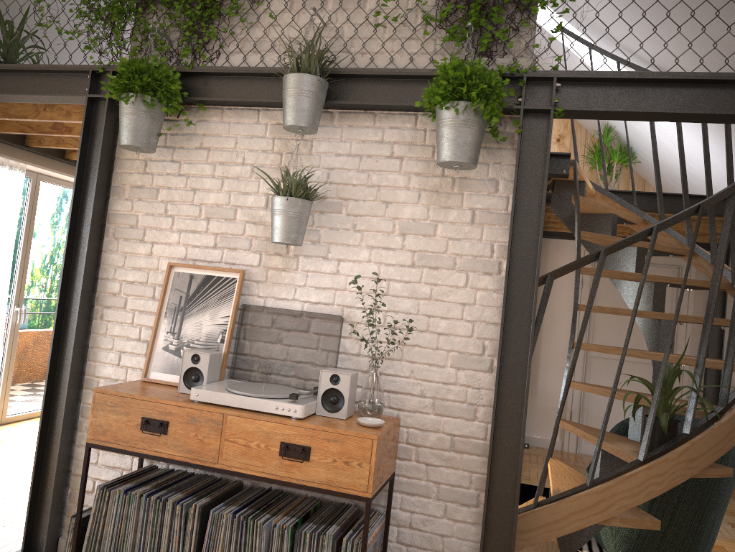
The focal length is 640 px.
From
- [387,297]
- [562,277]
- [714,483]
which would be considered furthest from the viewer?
[562,277]

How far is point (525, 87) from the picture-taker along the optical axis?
276cm

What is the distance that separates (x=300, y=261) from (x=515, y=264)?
3.29 feet

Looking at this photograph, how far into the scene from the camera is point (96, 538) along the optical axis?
267cm

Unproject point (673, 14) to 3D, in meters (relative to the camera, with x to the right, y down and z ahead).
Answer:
(1.89, -1.45, 3.93)

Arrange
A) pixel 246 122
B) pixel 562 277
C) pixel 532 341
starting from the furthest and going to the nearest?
pixel 562 277 > pixel 246 122 > pixel 532 341

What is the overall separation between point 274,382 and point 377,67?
1.55 m

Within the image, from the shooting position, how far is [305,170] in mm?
3067

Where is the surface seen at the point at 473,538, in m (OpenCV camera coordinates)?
(0.45, 1.23, 2.71)

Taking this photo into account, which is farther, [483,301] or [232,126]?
[232,126]

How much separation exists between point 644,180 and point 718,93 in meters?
4.80

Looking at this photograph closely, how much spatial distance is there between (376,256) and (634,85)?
4.35ft

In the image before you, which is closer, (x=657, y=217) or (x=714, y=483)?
(x=714, y=483)

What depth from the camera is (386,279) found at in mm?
2915

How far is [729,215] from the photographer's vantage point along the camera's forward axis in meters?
2.99

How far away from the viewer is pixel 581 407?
7.03m

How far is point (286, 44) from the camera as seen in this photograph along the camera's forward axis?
2.89 metres

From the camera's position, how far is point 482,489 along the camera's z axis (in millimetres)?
2719

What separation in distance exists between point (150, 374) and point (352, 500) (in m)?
1.12

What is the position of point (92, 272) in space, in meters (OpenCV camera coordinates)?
(-1.42, 0.12, 3.28)

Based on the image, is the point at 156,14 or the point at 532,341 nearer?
the point at 532,341

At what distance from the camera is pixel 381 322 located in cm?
290

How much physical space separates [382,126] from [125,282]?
60.6 inches
